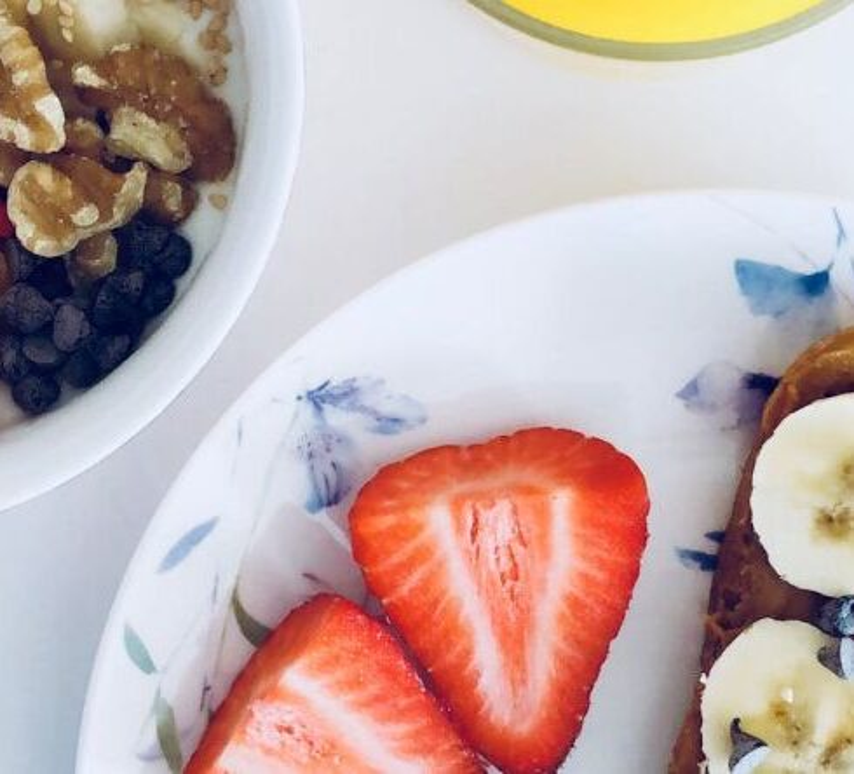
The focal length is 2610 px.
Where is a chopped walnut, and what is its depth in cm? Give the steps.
Pixel: (164, 101)
Endpoints: (81, 63), (236, 150)
Size in pixels = √((236 - 81)² + (150 - 63)²) = 178 px
Real size ≈ 2.3 cm
Depth = focal length · real size / size in pixels = 2610 · 2.3 / 178 = 33.7 cm
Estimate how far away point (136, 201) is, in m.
0.335
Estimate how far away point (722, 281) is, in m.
0.355
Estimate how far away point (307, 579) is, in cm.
35.6
